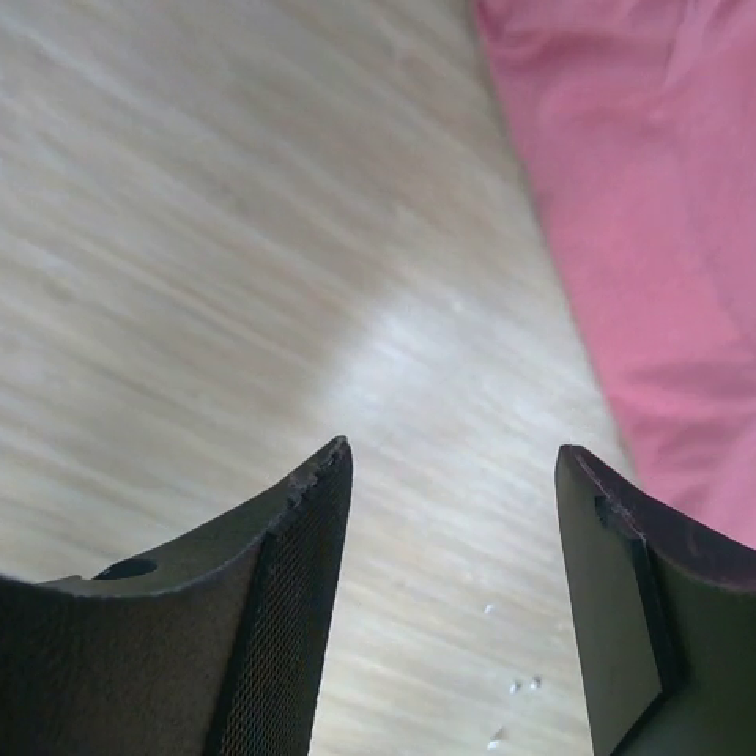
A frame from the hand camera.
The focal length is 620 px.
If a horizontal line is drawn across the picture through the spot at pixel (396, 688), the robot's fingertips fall above it.
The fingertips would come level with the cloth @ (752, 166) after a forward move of 0.128 meters.
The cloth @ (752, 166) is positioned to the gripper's right.
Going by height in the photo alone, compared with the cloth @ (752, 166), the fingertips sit lower.
